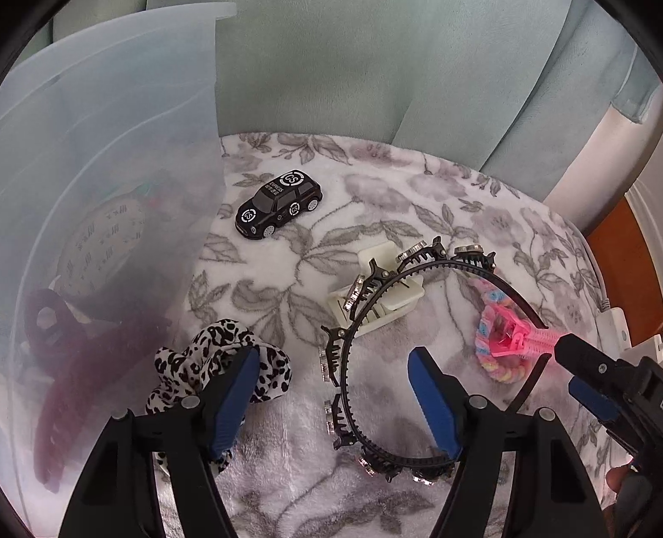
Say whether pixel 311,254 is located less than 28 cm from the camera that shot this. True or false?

true

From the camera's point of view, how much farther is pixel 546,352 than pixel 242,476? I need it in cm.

2.7 cm

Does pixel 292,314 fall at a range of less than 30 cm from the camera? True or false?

true

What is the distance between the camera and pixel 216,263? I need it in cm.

17.4 cm

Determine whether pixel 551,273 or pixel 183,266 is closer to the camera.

pixel 183,266

